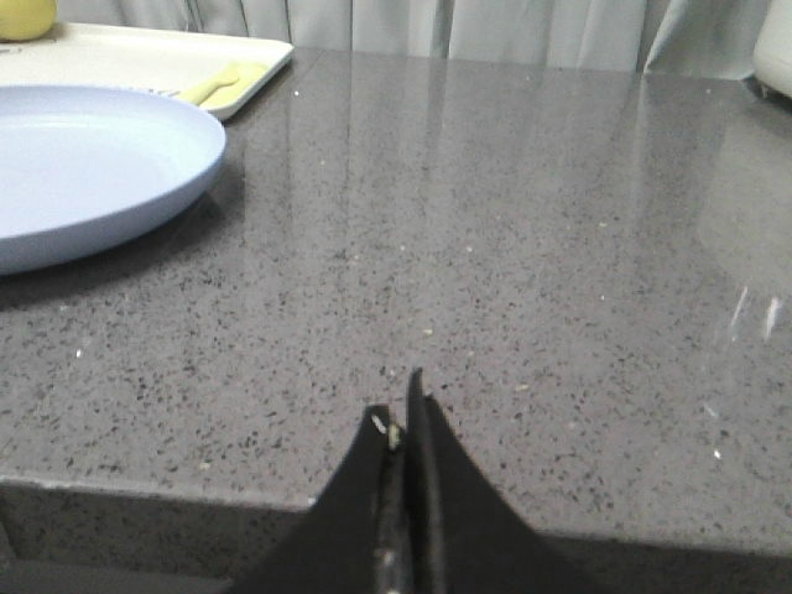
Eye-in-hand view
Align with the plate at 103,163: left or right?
Left
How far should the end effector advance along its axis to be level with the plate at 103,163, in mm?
271 mm
